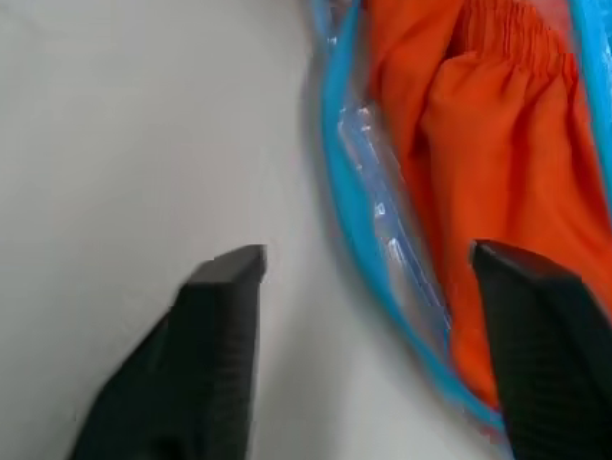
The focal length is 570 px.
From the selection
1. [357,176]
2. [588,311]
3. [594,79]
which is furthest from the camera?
[357,176]

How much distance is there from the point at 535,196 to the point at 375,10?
80 millimetres

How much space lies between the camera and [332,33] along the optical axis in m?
0.201

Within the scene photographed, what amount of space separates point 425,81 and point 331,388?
99 mm

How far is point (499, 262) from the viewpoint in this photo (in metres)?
0.087

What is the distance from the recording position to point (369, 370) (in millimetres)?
143

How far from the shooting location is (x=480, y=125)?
0.165m

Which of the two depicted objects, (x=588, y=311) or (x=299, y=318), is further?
(x=299, y=318)

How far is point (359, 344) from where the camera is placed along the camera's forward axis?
14.6cm

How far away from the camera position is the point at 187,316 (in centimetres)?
7.4

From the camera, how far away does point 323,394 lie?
0.138 metres

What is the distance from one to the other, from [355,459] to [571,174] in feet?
0.333

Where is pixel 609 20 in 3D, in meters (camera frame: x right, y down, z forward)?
(0.070, -0.048, 0.125)

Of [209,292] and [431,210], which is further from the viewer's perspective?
[431,210]

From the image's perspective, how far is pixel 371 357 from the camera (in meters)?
0.145

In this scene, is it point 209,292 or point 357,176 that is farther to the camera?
point 357,176

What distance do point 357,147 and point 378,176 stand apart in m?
0.011

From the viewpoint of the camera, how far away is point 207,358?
0.229ft

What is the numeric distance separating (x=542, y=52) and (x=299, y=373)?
0.127 metres

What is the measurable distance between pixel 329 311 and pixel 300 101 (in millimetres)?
73

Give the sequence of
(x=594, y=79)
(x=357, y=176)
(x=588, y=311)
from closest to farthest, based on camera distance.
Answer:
(x=588, y=311)
(x=594, y=79)
(x=357, y=176)

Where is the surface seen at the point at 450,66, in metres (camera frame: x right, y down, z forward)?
(0.046, -0.052, 0.177)

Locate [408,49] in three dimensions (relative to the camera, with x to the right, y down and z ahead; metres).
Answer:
(0.033, -0.058, 0.178)
